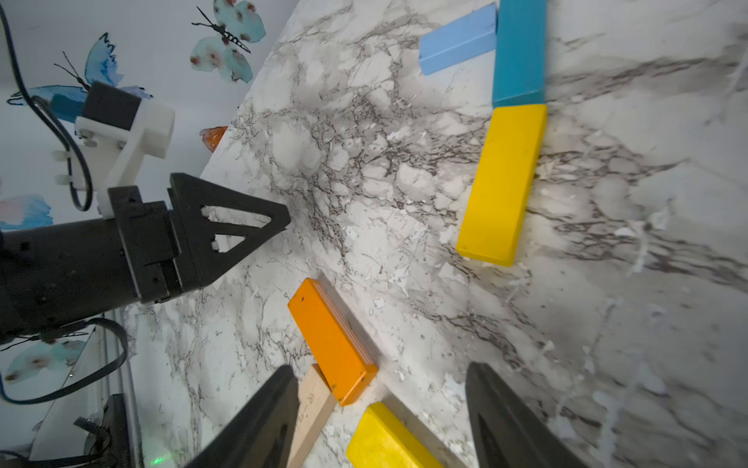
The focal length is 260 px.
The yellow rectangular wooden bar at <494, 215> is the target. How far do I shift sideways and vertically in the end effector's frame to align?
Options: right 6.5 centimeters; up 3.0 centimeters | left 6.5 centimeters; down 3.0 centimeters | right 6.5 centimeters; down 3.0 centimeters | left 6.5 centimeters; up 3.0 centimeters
right 6.5 centimeters; up 3.0 centimeters
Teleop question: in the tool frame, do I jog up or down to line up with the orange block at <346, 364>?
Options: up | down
down
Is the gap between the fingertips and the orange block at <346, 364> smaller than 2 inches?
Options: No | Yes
No
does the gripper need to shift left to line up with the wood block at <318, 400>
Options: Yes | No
Yes
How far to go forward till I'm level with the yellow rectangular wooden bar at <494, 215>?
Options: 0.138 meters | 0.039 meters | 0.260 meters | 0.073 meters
0.073 meters
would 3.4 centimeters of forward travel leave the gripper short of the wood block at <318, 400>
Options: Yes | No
Yes
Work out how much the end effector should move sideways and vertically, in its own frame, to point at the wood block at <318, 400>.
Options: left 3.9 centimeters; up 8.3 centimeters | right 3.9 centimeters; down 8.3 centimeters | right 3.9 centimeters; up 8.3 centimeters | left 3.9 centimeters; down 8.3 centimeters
left 3.9 centimeters; down 8.3 centimeters
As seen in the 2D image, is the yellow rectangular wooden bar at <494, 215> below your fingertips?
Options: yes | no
no
